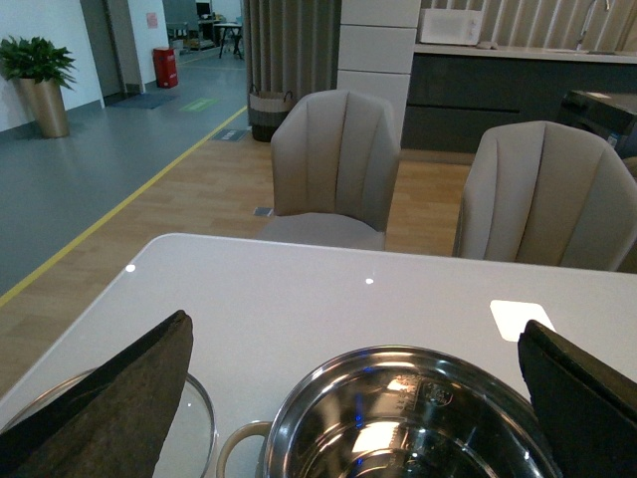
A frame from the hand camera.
Input: Is the pot seen at (408,428) out past 62 cm from the camera?
Options: No | Yes
Output: No
Input: Is the point at (553,369) more remote from the camera than the point at (493,181)?
Options: No | Yes
Output: No
Input: Tell me how far it is between the pot seen at (408,428) and the point at (383,179).
Options: 111.1 cm | 66.0 cm | 187.1 cm | 315.2 cm
Output: 111.1 cm
Input: Tell me which of the point at (423,331) and the point at (383,179) sits nearer to the lens.
Options: the point at (383,179) | the point at (423,331)
Output: the point at (423,331)
Input: Is the point at (584,376) less than 10 cm from the camera?
Options: No | Yes
Output: Yes
Input: What's the camera's distance to the point at (53,366)?
Options: 111.9 cm | 53.6 cm
Output: 53.6 cm
Input: For this image, determine the depth of the point at (442,392).
Options: 24.1 cm | 57.8 cm | 89.5 cm | 37.3 cm
Output: 37.3 cm
